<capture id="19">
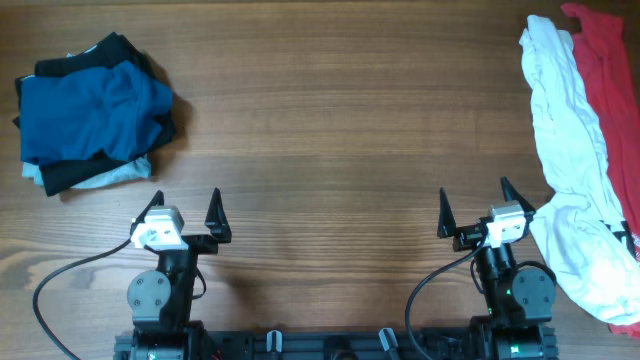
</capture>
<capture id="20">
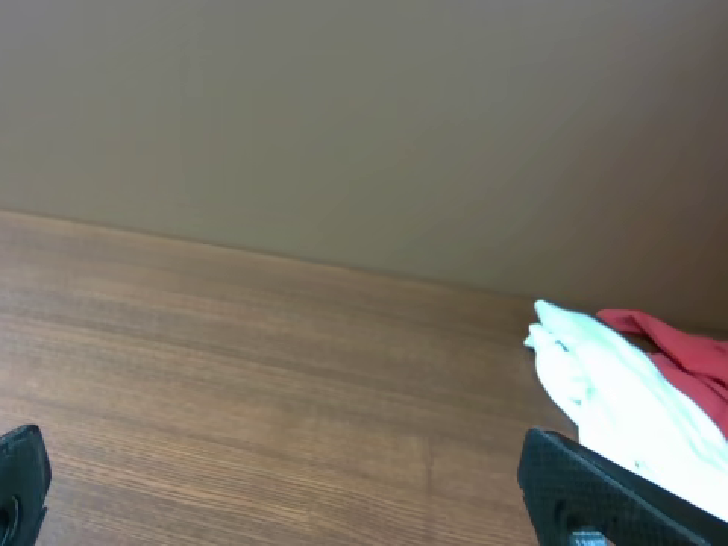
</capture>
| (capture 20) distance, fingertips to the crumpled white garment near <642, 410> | 40.6 cm. |
